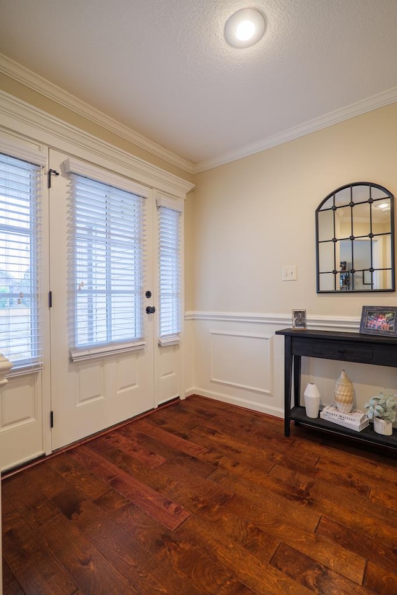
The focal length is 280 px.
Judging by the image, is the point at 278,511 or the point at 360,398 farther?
the point at 360,398

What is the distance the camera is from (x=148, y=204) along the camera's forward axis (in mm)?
2633

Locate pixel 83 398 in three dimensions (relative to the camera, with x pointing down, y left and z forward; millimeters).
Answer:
(775, 885, 2152)

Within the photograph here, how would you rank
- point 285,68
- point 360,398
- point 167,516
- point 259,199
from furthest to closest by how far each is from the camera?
point 259,199 → point 360,398 → point 285,68 → point 167,516

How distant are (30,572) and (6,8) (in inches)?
103

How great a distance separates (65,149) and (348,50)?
193 centimetres

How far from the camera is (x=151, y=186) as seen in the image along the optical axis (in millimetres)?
2662

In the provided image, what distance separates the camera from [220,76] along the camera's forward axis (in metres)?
1.87

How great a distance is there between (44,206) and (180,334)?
1.73 m

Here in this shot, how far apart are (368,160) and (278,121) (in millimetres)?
788

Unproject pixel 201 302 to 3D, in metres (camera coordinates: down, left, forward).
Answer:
(0.05, -0.03, 3.13)

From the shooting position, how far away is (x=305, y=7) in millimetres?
1419

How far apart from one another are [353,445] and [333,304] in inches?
41.5

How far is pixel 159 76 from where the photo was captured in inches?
73.7

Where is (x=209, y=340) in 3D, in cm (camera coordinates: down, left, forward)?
(47, -13, 305)

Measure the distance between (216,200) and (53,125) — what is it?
1599 mm

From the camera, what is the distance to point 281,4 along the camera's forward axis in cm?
140

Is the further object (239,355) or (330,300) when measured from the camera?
(239,355)

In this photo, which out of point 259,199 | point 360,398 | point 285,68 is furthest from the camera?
point 259,199

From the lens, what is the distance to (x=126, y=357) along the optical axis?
8.08 ft

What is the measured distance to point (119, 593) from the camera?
1.05 metres

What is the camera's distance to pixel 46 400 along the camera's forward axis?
1.93 meters

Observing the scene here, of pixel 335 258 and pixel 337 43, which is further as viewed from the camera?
pixel 335 258
